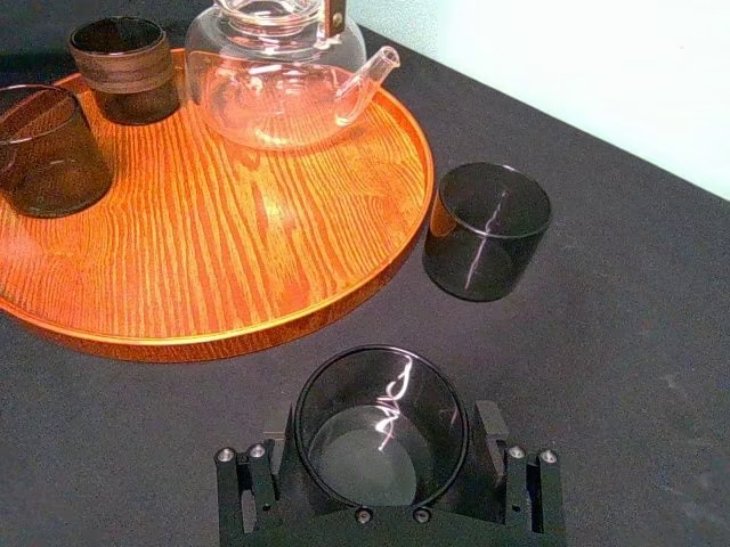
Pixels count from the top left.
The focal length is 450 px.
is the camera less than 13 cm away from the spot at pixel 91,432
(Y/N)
N.
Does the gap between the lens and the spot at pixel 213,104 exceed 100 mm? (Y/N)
Y.
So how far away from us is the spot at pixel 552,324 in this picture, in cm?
It's 27.2 cm away.
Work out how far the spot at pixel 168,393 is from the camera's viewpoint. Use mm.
Estimated at 229 mm.
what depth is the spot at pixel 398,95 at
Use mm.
I'd say 436 mm.
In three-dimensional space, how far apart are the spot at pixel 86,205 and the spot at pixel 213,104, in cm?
roughly 11.4 cm
